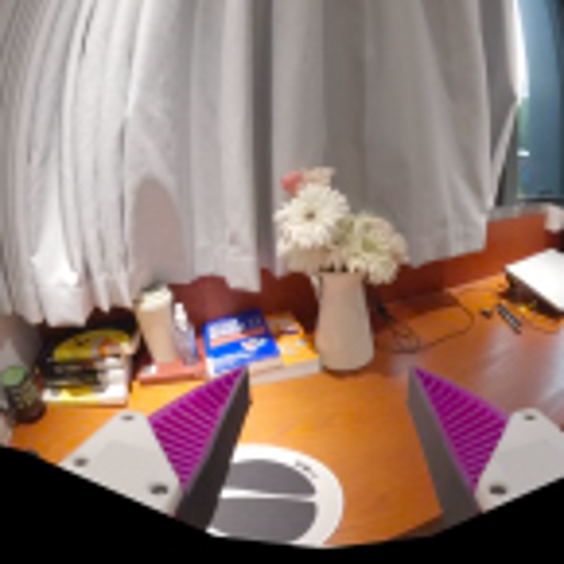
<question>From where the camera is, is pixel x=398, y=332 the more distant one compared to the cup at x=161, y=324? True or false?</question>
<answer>True</answer>
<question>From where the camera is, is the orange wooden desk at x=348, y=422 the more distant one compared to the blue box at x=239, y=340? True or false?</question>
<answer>False</answer>
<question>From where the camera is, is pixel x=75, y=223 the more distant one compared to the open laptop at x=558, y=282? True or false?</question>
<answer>False</answer>
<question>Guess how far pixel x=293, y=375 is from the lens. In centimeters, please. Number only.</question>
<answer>67.7</answer>
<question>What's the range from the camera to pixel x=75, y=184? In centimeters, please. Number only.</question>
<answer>48.0</answer>
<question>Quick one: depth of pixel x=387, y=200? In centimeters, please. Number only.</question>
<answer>73.1</answer>
